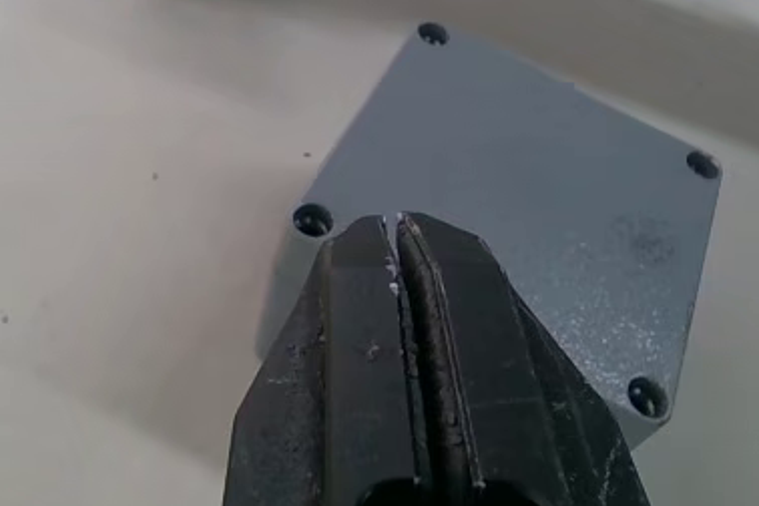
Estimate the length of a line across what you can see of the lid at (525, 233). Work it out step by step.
Physical span ≈ 7.7 cm
Endpoints: (313, 182), (699, 275)
Span in pixels = sqrt((699 - 313)^2 + (275 - 182)^2) = 397 px
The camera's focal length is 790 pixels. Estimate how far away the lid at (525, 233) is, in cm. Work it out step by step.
Depth = focal length * physical span / span in pixels = 790 * 7.7 / 397 = 15.3 cm
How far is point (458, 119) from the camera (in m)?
0.165
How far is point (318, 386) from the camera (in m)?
0.067
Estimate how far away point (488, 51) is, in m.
0.179
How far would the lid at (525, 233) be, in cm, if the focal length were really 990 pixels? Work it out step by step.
Depth = focal length * physical span / span in pixels = 990 * 7.7 / 397 = 19.2 cm
